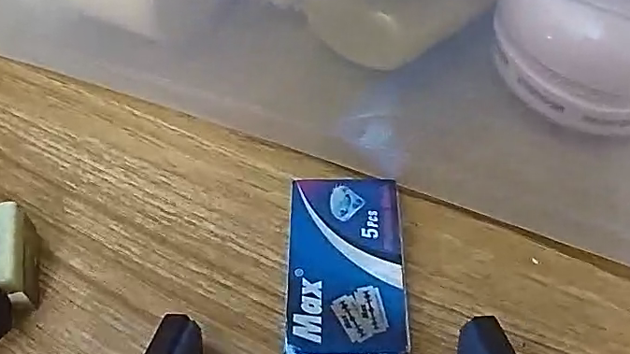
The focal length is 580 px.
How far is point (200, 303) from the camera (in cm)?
13.5
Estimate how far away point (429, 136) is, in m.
0.130
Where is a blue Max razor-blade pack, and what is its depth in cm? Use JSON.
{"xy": [347, 273], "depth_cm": 13.1}
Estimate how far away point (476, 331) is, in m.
0.108
